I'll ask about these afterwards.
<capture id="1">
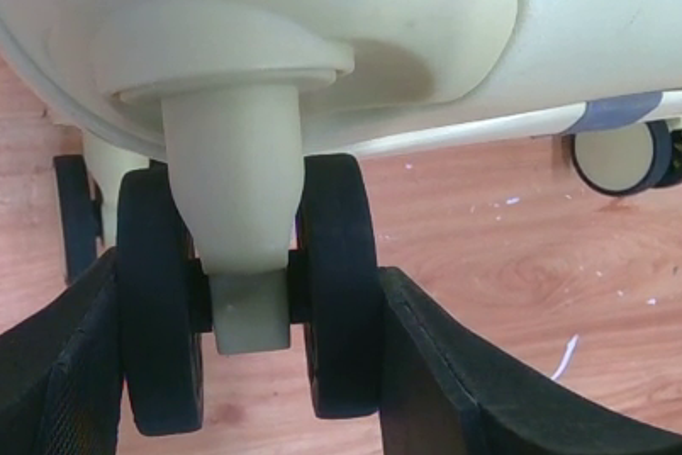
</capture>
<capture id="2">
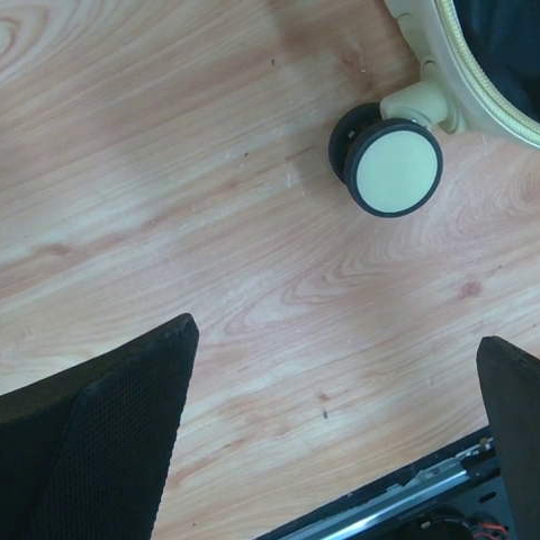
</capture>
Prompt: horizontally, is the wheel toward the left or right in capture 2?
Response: right

